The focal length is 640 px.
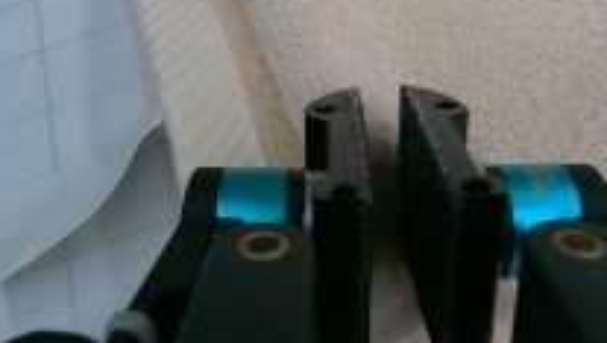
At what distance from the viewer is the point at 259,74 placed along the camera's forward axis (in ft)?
0.45

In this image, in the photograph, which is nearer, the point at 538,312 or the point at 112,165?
the point at 538,312

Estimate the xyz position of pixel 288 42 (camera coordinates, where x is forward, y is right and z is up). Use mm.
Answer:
(140, -3, 29)

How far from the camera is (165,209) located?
0.14 meters

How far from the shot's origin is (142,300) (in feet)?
0.23

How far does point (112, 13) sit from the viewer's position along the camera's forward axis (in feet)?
0.55

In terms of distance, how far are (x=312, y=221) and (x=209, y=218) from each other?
0.01 m

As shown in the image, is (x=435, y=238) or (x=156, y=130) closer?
(x=435, y=238)

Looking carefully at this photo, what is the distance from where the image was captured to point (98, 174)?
0.478 ft

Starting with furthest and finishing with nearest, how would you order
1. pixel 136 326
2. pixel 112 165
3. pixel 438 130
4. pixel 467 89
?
pixel 112 165, pixel 467 89, pixel 438 130, pixel 136 326

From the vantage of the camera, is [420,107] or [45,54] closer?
[420,107]

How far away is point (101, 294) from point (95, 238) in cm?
1.3

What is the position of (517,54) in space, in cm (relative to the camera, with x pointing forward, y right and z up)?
(12.8, 4.4, 2.4)

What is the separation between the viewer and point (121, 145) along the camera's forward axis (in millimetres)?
148

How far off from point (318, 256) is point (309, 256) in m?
0.01

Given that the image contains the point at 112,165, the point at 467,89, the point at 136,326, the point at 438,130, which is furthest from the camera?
the point at 112,165

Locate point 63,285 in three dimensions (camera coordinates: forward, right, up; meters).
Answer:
(0.136, -0.050, -0.024)

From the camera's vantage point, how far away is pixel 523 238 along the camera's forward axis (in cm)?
7.1

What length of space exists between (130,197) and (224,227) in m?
0.07

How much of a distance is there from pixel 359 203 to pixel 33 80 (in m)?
0.12

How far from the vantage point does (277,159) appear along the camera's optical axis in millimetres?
122

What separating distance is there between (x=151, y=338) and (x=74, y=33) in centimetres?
12.1

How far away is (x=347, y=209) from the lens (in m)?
0.08
